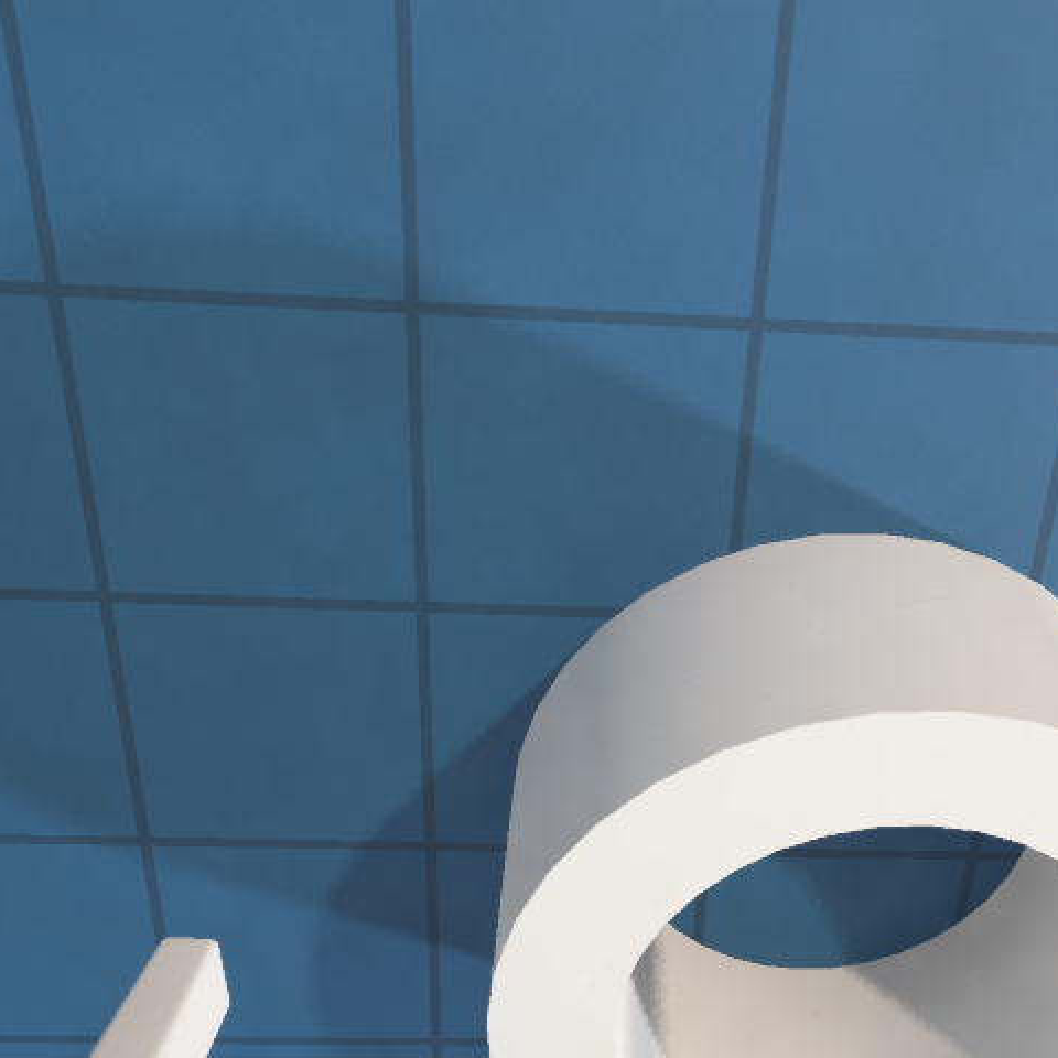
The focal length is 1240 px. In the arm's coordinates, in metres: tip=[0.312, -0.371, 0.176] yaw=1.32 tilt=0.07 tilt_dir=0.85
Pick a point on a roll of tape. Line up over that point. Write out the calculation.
Roll of tape: at (843, 737)
Where the gripper would land: (685, 566)
Offset right in the image ~ 0.017 m
Offset up in the image ~ 0.001 m
Image right, in the arm's axes = (cos(yaw), sin(yaw)) = (cos(1.32), sin(1.32)) = (0.248, 0.969)
Image up, in the arm's axes = (-sin(yaw), cos(yaw)) = (-0.969, 0.248)
Move = offset right * image right + offset up * image up = 0.017 * (0.248, 0.969) + 0.001 * (-0.969, 0.248) = (0.003, 0.017) m
New position = tip + move = (0.312, -0.371) + (0.003, 0.017) = (0.315, -0.354) m
Distance to move = sqrt(0.003**2 + 0.017**2) = 0.017 m
Lined up to begin with (within 0.02 m)? 0.017 < 0.02, so yes
